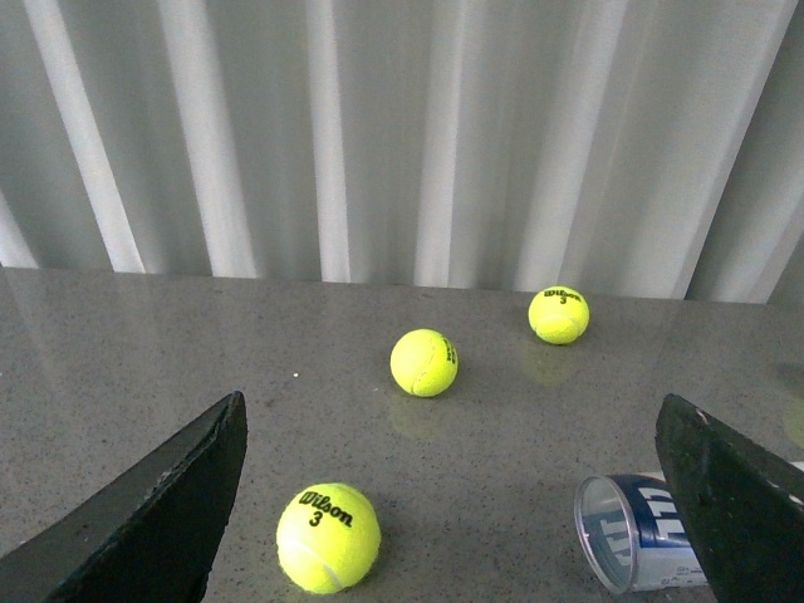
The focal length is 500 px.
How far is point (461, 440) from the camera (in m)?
0.464
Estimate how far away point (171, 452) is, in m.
0.079
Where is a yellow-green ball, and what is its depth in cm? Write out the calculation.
Location: (328, 533)
Edges: (277, 538), (380, 538)
Size in pixels = 380 - 277 = 103 px
True size ~ 6.7 cm
Depth = focal length * true size / size in pixels = 500 * 6.7 / 103 = 32.5 cm
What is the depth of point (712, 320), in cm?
67.9
